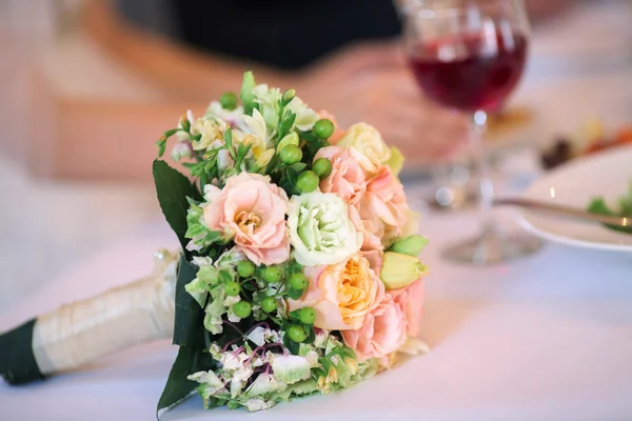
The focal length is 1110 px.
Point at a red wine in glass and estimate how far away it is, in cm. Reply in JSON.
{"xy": [470, 68], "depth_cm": 77.1}
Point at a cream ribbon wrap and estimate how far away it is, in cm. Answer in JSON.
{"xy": [109, 320], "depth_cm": 62.2}
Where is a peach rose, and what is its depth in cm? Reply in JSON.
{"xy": [341, 294], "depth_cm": 58.1}
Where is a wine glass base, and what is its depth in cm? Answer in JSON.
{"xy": [493, 248], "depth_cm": 77.1}
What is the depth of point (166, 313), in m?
0.616
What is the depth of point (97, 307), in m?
0.624
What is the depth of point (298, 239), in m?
0.571
